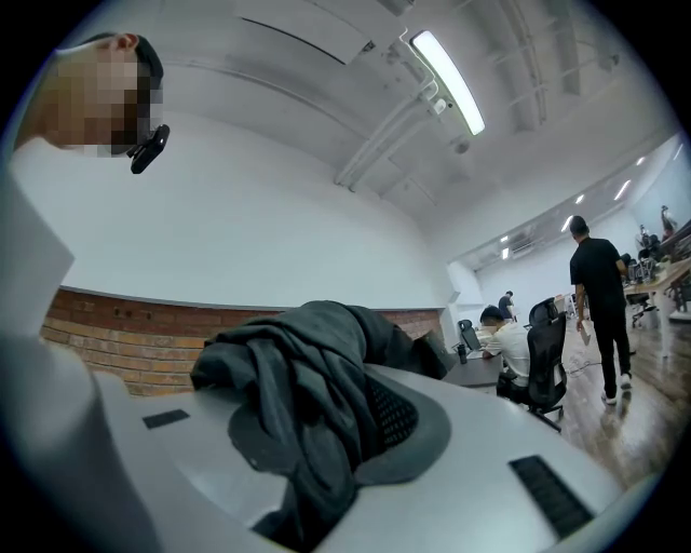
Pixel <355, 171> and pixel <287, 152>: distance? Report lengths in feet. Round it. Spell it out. Two feet
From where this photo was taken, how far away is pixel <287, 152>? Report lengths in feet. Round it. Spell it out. Four feet
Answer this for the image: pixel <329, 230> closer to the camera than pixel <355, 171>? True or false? True
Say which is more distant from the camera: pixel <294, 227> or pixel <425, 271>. Pixel <425, 271>
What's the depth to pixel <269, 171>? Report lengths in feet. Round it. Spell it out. Three feet
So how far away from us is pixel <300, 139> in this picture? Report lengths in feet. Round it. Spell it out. Four feet
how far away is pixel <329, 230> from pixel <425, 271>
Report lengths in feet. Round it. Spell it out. Five feet
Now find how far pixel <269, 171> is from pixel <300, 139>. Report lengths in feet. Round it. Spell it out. Two feet
